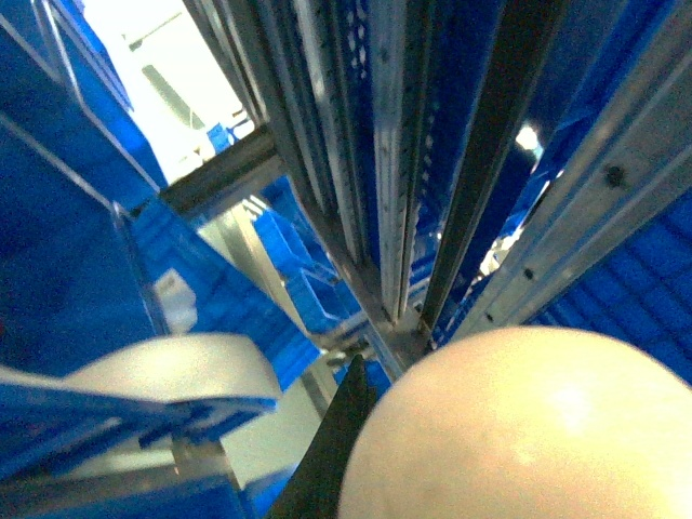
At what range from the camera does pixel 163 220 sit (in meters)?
0.672

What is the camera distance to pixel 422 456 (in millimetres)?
70

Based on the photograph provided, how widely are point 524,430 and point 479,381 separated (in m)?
0.011

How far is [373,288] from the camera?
95.9 centimetres

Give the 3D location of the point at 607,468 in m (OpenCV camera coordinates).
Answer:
(0.036, 0.028, 0.062)

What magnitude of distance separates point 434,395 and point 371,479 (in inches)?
0.70

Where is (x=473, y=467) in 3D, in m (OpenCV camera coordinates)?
(0.018, 0.030, 0.066)

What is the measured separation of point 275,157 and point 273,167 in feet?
0.069

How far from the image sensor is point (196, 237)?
67.8 cm

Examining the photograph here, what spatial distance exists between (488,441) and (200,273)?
673 mm

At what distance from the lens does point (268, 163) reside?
884 millimetres

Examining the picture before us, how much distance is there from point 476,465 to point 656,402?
3.1 cm

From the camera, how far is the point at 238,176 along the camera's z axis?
0.870 metres

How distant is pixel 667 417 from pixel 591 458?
0.051 feet

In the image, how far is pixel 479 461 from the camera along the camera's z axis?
0.066m

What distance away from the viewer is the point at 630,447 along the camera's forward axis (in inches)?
2.49

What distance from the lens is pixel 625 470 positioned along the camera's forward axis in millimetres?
61

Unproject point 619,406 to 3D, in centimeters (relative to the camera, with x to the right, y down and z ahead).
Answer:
(4.1, 2.1, 6.8)
